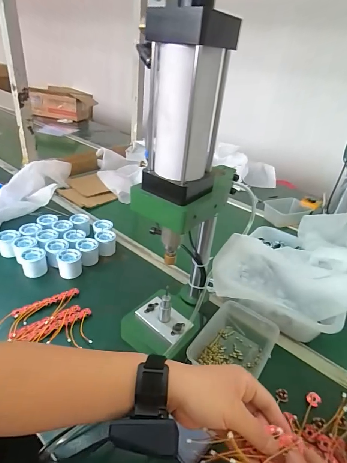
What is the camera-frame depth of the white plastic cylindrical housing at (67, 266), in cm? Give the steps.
Edge pixels: (69, 248), (69, 279)
Actual span parallel to the image plane: about 7.6 cm
Apparent span = 279 - 248 = 31 px
Focal length: about 270 px
Distance from the camera = focal length * actual span / apparent span = 270 * 7.6 / 31 = 66.2 cm
